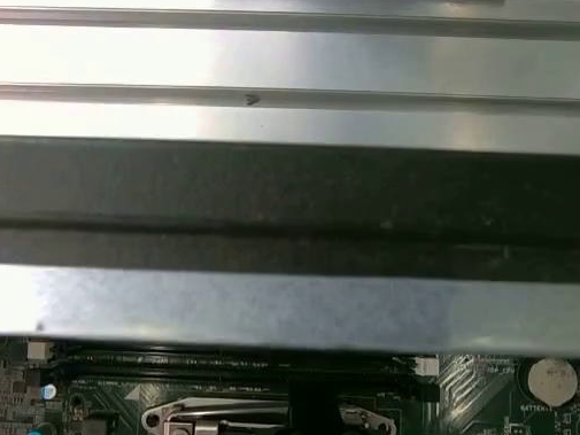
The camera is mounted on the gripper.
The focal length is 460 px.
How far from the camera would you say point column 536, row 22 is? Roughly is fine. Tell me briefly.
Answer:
I'd say 23 cm.
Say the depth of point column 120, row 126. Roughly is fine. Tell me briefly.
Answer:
Maybe 22 cm.
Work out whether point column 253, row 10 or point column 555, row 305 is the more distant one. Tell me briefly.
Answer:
Probably point column 253, row 10.
